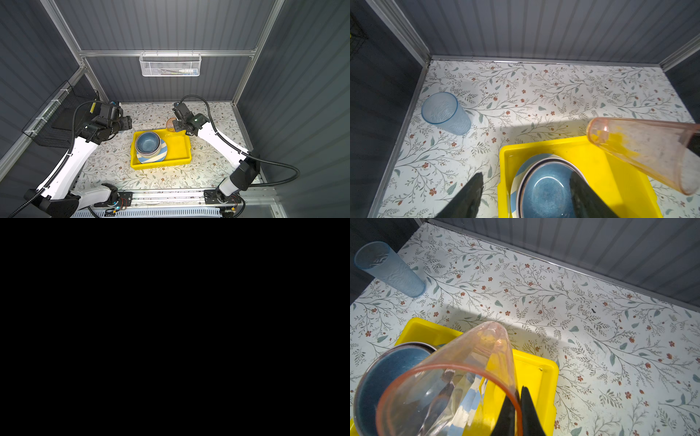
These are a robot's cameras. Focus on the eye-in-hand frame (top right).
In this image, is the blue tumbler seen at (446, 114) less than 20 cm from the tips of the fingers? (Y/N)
N

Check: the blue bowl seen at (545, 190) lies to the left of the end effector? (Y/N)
N

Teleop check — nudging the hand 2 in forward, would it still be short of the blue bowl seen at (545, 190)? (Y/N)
Y

